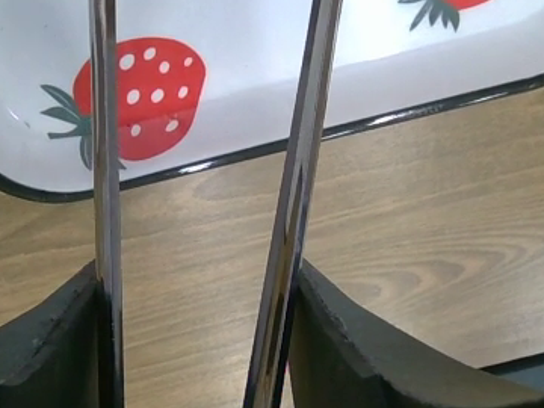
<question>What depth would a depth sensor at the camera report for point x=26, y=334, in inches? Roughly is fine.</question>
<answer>About 4 inches from the camera.</answer>
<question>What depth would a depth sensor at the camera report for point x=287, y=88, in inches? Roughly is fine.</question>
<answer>About 9 inches from the camera.</answer>
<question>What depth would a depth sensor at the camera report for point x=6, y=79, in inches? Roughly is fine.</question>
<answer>About 8 inches from the camera.</answer>
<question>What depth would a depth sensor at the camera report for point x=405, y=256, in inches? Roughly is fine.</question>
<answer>About 11 inches from the camera.</answer>
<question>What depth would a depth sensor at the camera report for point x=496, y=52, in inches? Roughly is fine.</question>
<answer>About 10 inches from the camera.</answer>
